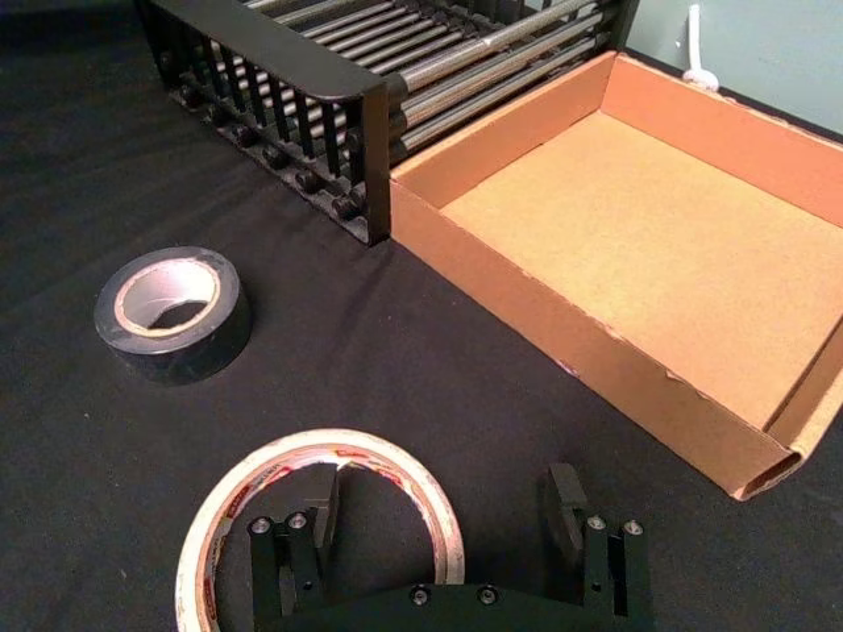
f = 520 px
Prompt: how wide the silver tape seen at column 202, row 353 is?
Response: 56 mm

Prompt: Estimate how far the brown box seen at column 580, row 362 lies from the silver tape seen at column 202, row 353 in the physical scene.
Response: 156 mm

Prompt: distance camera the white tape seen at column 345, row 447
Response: 197 mm

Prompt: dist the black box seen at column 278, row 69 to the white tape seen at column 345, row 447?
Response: 156 mm

